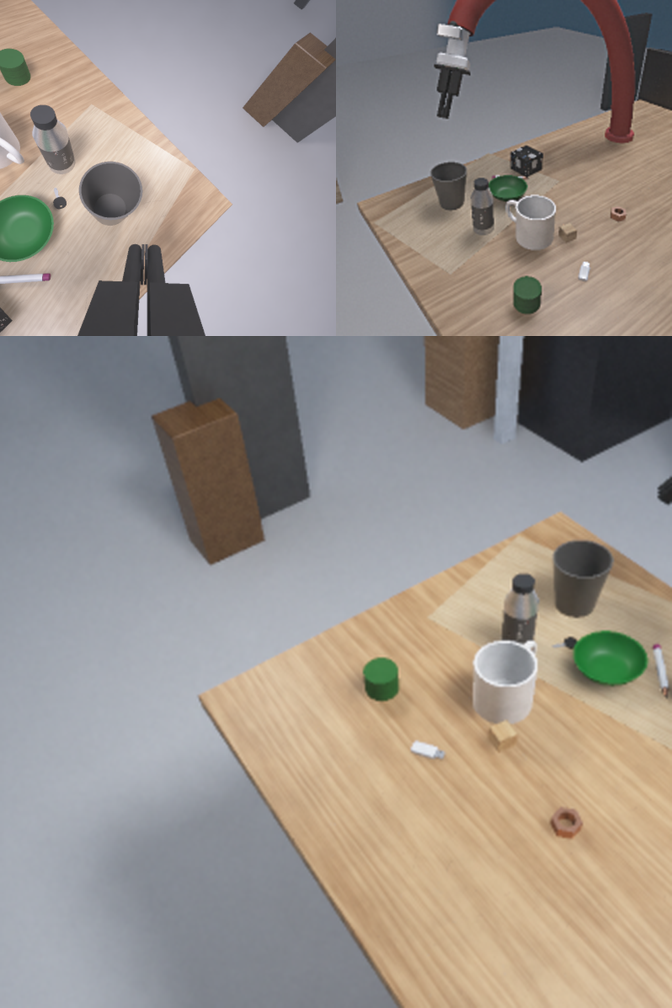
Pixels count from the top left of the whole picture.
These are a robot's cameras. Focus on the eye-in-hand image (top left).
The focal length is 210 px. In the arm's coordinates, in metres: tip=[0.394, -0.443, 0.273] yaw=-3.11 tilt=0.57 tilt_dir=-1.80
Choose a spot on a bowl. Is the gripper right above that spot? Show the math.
Bowl: at (16, 228)
Spot straight below the gripper: (125, 265)
Offset right in the image ≈ -0.177 m
Offset up in the image ≈ 0.048 m
Image right, in the arm's axes = (cos(yaw), sin(yaw)) = (cos(-3.11), sin(-3.11)) = (-1.000, -0.032)
Image up, in the arm's axes = (-sin(yaw), cos(yaw)) = (0.032, -1.000)
Move = offset right × image right + offset up × image up = -0.177 × (-1.000, -0.032) + 0.048 × (0.032, -1.000) = (0.179, -0.042) m
Goal = tip + move = (0.394, -0.443) + (0.179, -0.042) = (0.573, -0.485) m
Distance to move = √(0.179² + (-0.042)²) = 0.184 m
Lined up (within 0.02 m)? 0.184 ≥ 0.02, so no
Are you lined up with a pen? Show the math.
Pen: at (16, 279)
Spot straight below the gripper: (125, 265)
Offset right in the image ≈ -0.158 m
Offset up in the image ≈ -0.027 m
Image right, in the arm's axes = (cos(yaw), sin(yaw)) = (cos(-3.11), sin(-3.11)) = (-1.000, -0.032)
Image up, in the arm's axes = (-sin(yaw), cos(yaw)) = (0.032, -1.000)
Move = offset right × image right + offset up × image up = -0.158 × (-1.000, -0.032) + (-0.027) × (0.032, -1.000) = (0.157, 0.032) m
Goal = tip + move = (0.394, -0.443) + (0.157, 0.032) = (0.551, -0.411) m
Distance to move = √(0.157² + 0.032²) = 0.160 m
Lined up (within 0.02 m)? 0.160 ≥ 0.02, so no
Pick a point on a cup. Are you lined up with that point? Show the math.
Cup: at (110, 192)
Spot straight below the gripper: (125, 265)
Offset right in the image ≈ -0.034 m
Offset up in the image ≈ 0.121 m
Image right, in the arm's axes = (cos(yaw), sin(yaw)) = (cos(-3.11), sin(-3.11)) = (-1.000, -0.032)
Image up, in the arm's axes = (-sin(yaw), cos(yaw)) = (0.032, -1.000)
Move = offset right × image right + offset up × image up = -0.034 × (-1.000, -0.032) + 0.121 × (0.032, -1.000) = (0.038, -0.120) m
Goal = tip + move = (0.394, -0.443) + (0.038, -0.120) = (0.432, -0.563) m
Distance to move = √(0.038² + (-0.120)²) = 0.126 m
Lined up (within 0.02 m)? 0.126 ≥ 0.02, so no
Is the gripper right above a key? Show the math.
Key: at (59, 200)
Spot straight below the gripper: (125, 265)
Offset right in the image ≈ -0.120 m
Offset up in the image ≈ 0.100 m
Image right, in the arm's axes = (cos(yaw), sin(yaw)) = (cos(-3.11), sin(-3.11)) = (-1.000, -0.032)
Image up, in the arm's axes = (-sin(yaw), cos(yaw)) = (0.032, -1.000)
Move = offset right × image right + offset up × image up = -0.120 × (-1.000, -0.032) + 0.100 × (0.032, -1.000) = (0.123, -0.096) m
Goal = tip + move = (0.394, -0.443) + (0.123, -0.096) = (0.517, -0.539) m
Distance to move = √(0.123² + (-0.096)²) = 0.156 m
Lined up (within 0.02 m)? 0.156 ≥ 0.02, so no
